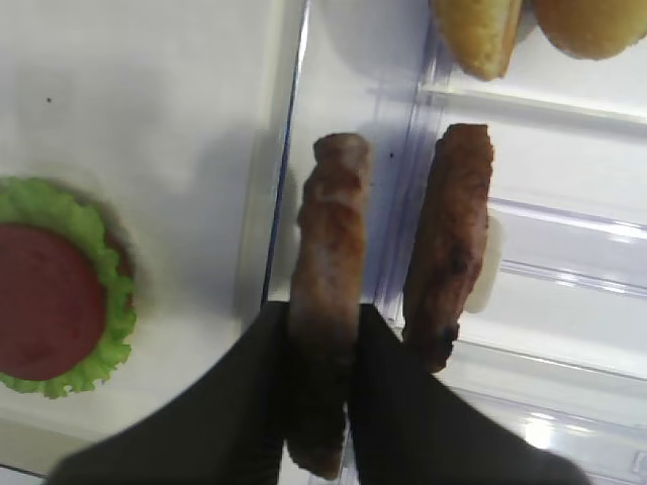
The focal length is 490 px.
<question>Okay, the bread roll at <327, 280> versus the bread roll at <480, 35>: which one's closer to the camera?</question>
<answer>the bread roll at <327, 280></answer>
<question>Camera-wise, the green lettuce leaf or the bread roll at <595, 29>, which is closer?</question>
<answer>the bread roll</answer>
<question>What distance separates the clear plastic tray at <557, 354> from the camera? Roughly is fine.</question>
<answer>approx. 10 in</answer>
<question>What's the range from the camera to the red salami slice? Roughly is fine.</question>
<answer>approx. 10 in</answer>
